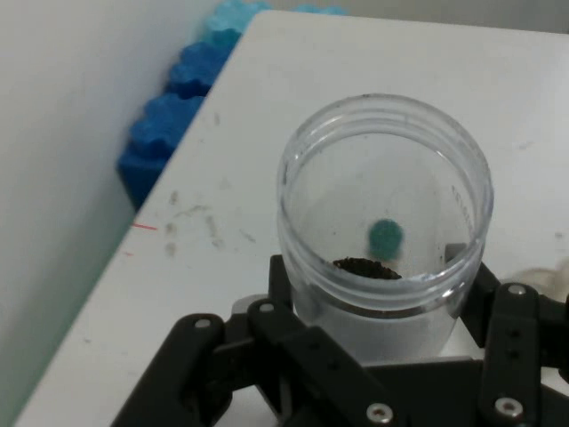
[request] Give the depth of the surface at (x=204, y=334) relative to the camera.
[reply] Approx. 13.3 cm
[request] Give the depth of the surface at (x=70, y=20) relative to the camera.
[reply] Approx. 68.4 cm
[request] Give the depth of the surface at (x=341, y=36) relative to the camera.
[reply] Approx. 86.2 cm
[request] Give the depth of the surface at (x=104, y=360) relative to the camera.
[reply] Approx. 53.9 cm
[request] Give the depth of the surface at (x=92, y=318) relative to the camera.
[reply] Approx. 56.9 cm
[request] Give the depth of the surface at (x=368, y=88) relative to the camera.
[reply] Approx. 77.6 cm
